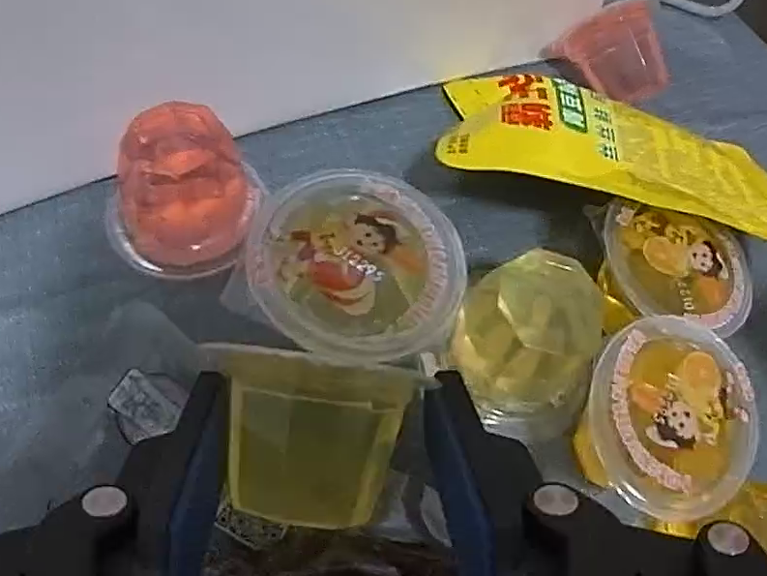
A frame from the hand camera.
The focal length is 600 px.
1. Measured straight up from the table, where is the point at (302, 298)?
around 2.9 cm
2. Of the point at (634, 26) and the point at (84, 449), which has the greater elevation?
the point at (634, 26)
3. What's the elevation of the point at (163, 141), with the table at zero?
around 3.0 cm
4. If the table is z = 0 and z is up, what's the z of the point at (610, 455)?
around 2.7 cm
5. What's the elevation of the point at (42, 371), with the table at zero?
around 0.0 cm
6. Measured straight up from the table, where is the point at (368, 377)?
around 3.1 cm
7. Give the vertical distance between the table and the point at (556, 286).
around 2.8 cm
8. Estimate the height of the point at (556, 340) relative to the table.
around 2.7 cm
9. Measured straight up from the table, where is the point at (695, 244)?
around 2.9 cm
